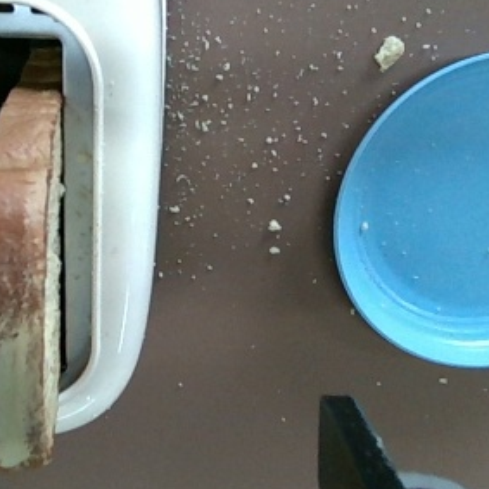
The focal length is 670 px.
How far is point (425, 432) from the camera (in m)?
0.46
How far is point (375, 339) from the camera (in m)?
0.43
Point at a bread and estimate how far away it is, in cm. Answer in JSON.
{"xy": [16, 215], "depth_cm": 16.8}
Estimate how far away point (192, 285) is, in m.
0.42
